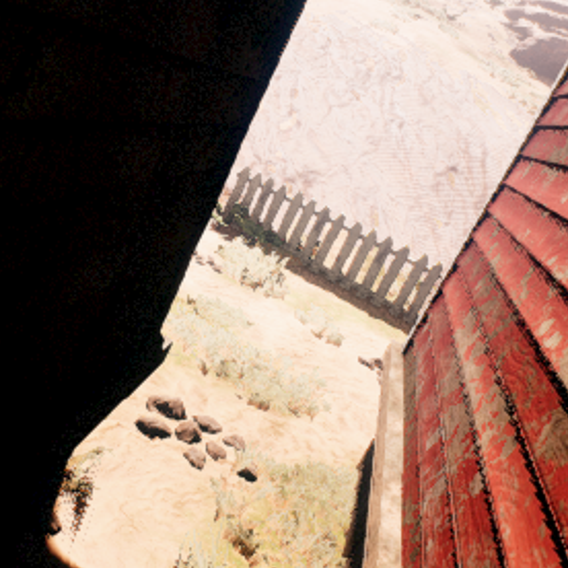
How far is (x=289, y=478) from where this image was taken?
4953 millimetres

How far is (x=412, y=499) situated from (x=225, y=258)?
6.24 meters

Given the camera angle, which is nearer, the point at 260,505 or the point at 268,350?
the point at 260,505

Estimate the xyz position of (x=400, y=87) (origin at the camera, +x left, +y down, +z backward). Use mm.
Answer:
(-2501, -4448, -15180)

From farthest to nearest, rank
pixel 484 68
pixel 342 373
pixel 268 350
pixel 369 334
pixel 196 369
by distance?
1. pixel 484 68
2. pixel 369 334
3. pixel 342 373
4. pixel 268 350
5. pixel 196 369

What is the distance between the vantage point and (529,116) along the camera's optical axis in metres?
17.0

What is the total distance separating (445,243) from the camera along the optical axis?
13273mm

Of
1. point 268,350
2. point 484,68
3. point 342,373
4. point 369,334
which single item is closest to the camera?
point 268,350

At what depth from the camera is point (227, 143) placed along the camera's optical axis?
300 cm

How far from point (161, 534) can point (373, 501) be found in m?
1.25

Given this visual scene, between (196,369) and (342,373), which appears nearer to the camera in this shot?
(196,369)

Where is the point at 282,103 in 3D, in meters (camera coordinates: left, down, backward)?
(0.07, -3.76, -13.61)

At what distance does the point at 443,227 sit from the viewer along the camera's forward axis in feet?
44.3

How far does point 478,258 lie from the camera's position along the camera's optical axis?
4.55m

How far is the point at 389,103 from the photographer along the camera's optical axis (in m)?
14.8

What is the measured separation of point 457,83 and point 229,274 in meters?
10.2

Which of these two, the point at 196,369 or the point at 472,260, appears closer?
the point at 472,260

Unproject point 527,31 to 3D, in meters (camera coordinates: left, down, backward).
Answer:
(-8.05, -8.65, -23.67)

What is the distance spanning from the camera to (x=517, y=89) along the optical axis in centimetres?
1773

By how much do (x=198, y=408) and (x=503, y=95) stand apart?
14.6 meters

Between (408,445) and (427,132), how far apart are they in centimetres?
1187

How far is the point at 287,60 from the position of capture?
1451 centimetres

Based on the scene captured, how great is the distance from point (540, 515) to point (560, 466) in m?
0.14
